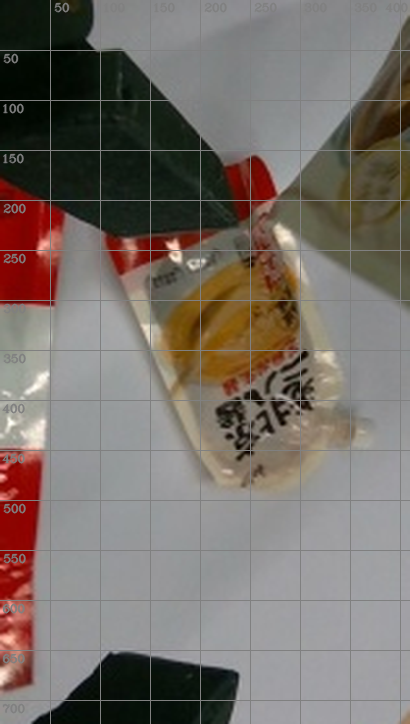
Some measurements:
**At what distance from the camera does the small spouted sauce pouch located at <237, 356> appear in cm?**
25.7 centimetres

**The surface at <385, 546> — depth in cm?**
35.1 centimetres

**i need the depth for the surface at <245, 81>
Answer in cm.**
26.2 centimetres

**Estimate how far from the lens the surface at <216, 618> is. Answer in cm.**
28.8 centimetres

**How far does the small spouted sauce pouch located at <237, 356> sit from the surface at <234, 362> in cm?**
0.3 centimetres

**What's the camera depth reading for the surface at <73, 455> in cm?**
24.0 centimetres

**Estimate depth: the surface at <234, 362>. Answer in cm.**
25.7 centimetres

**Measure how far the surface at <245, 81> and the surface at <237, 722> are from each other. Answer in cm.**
33.2 centimetres

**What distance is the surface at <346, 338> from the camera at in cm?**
31.3 centimetres

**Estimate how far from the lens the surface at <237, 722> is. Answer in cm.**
30.4 centimetres

